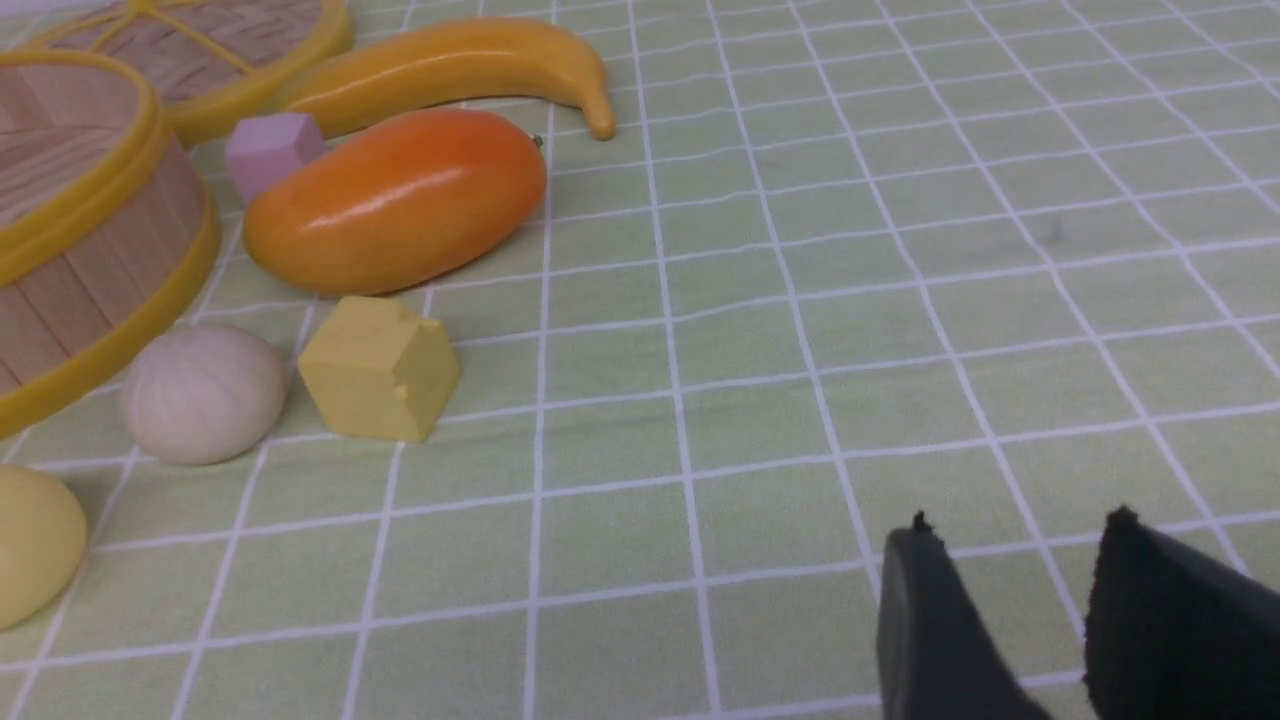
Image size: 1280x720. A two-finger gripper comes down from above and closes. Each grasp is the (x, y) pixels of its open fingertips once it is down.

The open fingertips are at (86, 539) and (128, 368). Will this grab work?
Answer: No

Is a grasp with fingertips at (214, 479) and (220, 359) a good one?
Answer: Yes

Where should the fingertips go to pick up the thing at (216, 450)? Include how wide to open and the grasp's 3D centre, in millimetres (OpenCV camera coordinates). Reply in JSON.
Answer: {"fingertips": [[113, 431], [311, 356]], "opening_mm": 68, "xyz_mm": [-155, 6, 318]}

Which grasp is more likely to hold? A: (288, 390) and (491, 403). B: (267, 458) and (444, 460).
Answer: A

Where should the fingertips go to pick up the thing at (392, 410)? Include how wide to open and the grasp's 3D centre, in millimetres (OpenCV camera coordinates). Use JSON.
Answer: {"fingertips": [[304, 451], [472, 336]], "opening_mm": 69, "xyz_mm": [-91, 5, 309]}

